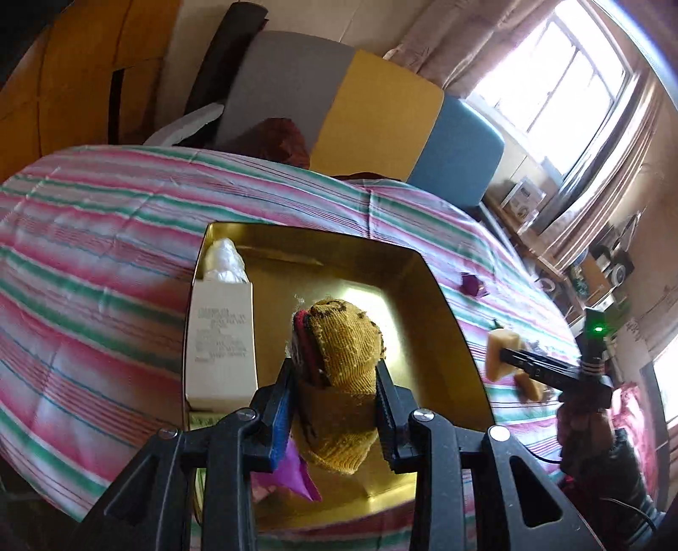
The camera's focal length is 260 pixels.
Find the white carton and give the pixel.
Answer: 220,339
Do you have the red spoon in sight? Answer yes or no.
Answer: no
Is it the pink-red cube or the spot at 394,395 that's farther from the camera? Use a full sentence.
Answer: I'd need a view that shows the pink-red cube, and this one doesn't.
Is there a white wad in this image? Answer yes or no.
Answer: yes
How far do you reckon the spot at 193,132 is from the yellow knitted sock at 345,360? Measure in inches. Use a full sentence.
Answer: In the real scene, the spot at 193,132 and the yellow knitted sock at 345,360 are separated by 31.8 inches, point to point.
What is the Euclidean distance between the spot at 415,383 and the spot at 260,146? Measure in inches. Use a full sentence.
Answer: distance from the spot at 415,383 to the spot at 260,146 is roughly 33.0 inches
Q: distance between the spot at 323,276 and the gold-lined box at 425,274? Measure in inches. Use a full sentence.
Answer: The spot at 323,276 and the gold-lined box at 425,274 are 5.3 inches apart.
